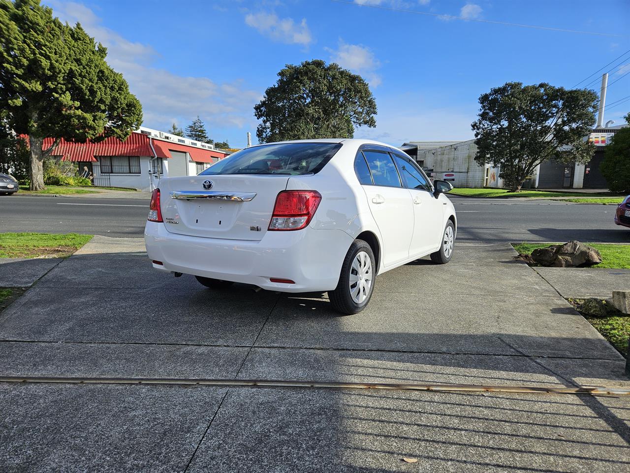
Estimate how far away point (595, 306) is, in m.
4.02
